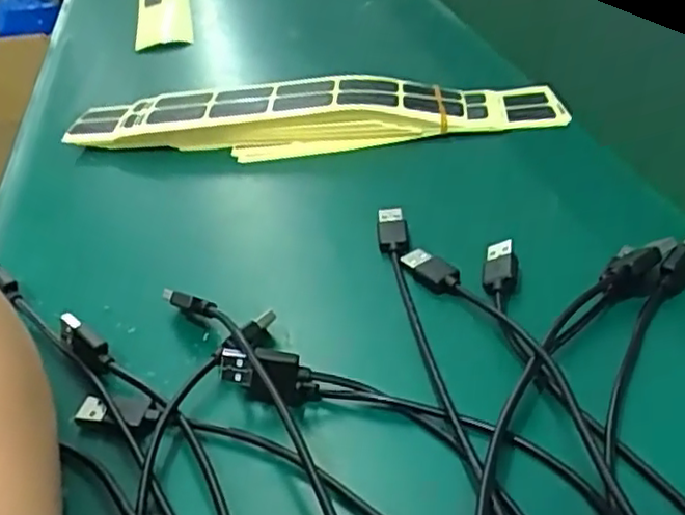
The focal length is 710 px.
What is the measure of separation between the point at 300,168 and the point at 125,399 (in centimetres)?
18.7

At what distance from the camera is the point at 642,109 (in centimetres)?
40.5

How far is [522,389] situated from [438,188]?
0.683 feet

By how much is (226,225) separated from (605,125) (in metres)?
0.237

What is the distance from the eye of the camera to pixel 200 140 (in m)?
0.439

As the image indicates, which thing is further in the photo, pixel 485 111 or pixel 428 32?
pixel 428 32

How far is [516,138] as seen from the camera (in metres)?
0.426

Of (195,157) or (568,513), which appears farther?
(195,157)

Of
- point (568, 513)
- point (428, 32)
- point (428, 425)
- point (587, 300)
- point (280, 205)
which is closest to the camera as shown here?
point (568, 513)

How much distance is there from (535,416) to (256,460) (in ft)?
0.333

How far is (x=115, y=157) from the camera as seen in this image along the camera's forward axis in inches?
17.72

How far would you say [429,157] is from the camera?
0.432 meters

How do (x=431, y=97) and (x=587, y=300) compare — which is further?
(x=431, y=97)

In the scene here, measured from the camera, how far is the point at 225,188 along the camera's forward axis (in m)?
0.427

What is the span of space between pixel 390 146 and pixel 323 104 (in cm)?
4.9

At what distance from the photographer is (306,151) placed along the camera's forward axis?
433 mm

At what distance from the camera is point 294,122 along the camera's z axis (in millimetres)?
421

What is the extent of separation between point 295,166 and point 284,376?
0.183m

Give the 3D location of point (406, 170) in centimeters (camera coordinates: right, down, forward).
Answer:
(3.9, -5.3, 43.9)

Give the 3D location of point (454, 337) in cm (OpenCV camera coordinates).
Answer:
(4.7, 3.4, 29.7)

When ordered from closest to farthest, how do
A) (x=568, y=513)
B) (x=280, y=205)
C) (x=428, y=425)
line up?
(x=568, y=513)
(x=428, y=425)
(x=280, y=205)

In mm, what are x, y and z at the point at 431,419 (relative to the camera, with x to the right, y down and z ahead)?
(32, 58, 254)

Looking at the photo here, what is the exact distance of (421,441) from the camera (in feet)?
0.847
